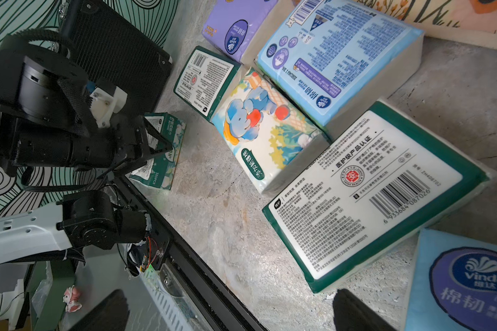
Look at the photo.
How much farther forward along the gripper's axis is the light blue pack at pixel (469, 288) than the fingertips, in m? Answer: about 0.026 metres
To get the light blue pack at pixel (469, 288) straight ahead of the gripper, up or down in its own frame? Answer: down
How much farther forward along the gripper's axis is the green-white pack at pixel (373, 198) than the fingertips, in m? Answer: about 0.083 metres
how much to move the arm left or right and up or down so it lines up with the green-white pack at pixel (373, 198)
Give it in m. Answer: 0.117 metres to the right; 0.003 metres up
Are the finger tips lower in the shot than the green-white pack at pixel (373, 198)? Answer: yes
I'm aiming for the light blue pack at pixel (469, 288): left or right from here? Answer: right
